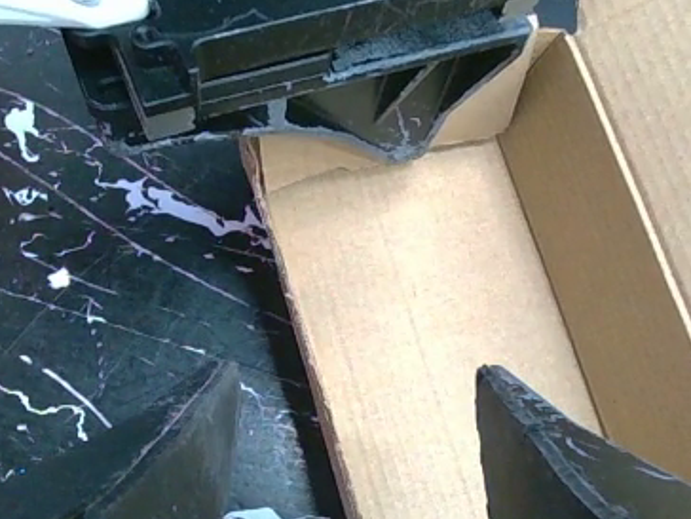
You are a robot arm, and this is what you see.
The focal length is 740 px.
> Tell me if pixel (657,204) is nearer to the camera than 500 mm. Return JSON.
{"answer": true}
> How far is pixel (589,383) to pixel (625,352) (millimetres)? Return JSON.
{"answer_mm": 21}
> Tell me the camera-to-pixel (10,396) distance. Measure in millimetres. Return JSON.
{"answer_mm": 219}
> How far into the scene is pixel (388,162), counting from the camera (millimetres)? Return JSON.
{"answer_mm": 232}
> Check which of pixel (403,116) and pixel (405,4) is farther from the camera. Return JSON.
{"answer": "pixel (403,116)"}
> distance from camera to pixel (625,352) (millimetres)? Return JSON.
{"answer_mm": 223}
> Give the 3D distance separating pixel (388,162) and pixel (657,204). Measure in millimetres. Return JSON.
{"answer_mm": 80}
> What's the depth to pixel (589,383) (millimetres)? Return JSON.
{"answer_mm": 239}
